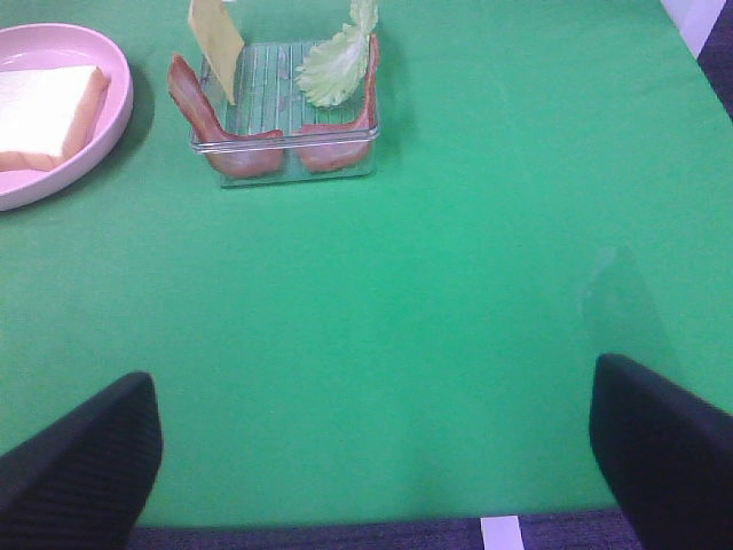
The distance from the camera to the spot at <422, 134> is 45.7 cm.
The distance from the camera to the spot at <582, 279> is 37.4 cm.
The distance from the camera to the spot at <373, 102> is 41.4 cm.
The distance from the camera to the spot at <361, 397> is 33.8 cm.
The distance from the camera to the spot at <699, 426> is 8.7 cm.
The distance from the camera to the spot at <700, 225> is 39.3 cm.
